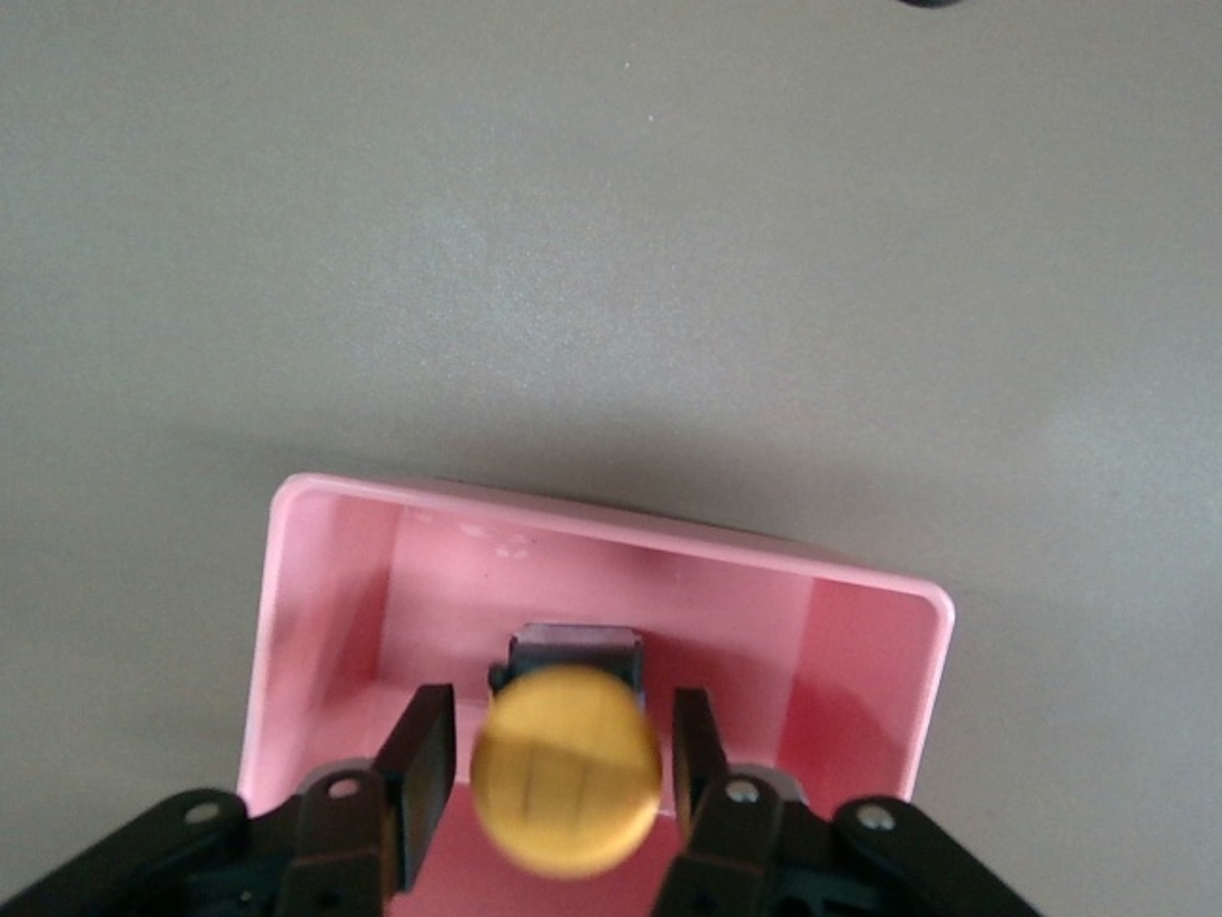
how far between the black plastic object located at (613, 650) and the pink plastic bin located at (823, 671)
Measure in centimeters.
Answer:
roughly 6.1 cm
